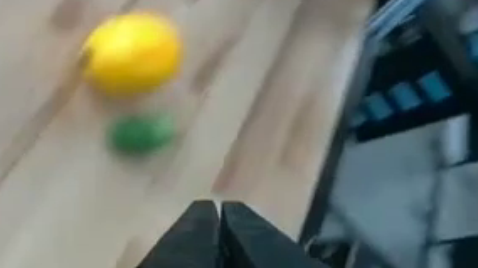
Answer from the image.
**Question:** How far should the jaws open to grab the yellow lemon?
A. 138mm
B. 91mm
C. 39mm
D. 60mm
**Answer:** D. 60mm

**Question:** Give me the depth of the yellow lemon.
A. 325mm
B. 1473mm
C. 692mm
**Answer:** A. 325mm

